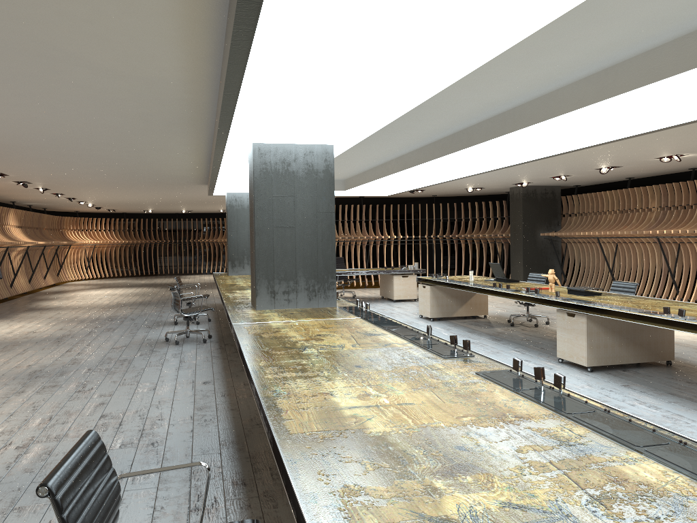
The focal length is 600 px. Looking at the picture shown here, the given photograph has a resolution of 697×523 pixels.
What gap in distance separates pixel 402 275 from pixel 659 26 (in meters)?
10.5

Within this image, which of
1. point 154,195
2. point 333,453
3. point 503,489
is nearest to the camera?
point 503,489

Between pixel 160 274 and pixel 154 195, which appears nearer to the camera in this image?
pixel 154 195

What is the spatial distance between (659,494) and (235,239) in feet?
38.8

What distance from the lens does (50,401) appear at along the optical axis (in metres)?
5.72

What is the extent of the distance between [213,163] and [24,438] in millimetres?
4362

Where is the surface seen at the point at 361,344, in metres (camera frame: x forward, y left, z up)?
(4.30, -0.09, -0.66)

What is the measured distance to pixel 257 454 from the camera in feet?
13.8

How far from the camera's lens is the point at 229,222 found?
1300 centimetres

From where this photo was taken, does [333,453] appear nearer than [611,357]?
Yes

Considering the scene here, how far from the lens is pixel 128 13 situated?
11.1ft

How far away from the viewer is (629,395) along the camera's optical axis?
18.4ft

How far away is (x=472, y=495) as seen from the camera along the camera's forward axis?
1.75m

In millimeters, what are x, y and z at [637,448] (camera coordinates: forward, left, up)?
(2089, -1000, -682)

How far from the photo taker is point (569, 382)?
6.13 m

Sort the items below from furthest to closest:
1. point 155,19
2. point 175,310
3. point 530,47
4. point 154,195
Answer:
point 154,195, point 175,310, point 530,47, point 155,19

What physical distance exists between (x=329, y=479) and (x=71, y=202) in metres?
19.3

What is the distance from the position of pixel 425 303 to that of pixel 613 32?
24.6 feet

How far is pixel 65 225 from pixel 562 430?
941 inches

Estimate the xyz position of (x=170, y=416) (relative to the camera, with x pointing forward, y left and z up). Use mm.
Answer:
(5171, 1525, -1416)

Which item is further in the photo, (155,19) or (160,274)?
(160,274)

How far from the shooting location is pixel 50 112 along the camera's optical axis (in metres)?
5.88

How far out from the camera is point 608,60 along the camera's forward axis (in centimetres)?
442
